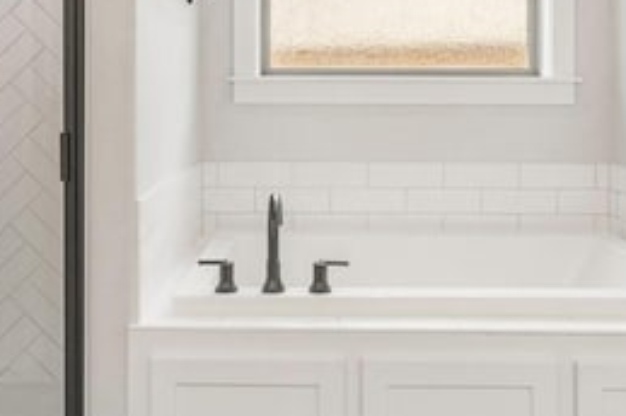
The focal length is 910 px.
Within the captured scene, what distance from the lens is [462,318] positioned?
7.59 feet

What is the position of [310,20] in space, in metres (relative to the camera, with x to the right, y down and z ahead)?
(-0.01, -0.71, 3.38)

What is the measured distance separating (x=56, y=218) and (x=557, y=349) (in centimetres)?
152

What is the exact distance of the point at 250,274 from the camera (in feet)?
10.5

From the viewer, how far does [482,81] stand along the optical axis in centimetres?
329

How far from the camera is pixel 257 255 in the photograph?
323cm

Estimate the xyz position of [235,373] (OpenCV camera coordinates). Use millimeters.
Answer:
(-186, 392, 2258)

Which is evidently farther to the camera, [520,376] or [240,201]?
[240,201]

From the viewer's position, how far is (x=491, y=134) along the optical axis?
3.34 m

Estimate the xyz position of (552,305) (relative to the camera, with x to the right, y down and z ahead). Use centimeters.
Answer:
(59, 24, 231)

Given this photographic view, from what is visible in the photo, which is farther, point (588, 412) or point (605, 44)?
point (605, 44)

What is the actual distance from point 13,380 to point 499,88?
6.22 ft

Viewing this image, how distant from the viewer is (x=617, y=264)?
3013 mm

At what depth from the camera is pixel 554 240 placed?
10.8ft

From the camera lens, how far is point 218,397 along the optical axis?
227 centimetres

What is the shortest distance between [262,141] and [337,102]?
0.31m

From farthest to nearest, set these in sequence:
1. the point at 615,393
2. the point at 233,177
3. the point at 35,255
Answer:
the point at 233,177 > the point at 35,255 > the point at 615,393

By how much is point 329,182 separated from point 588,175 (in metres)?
0.95

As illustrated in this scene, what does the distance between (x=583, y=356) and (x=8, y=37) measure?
176cm

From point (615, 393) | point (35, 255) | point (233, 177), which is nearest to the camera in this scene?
point (615, 393)

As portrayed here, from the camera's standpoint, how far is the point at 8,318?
2808 millimetres

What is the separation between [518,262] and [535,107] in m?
0.57
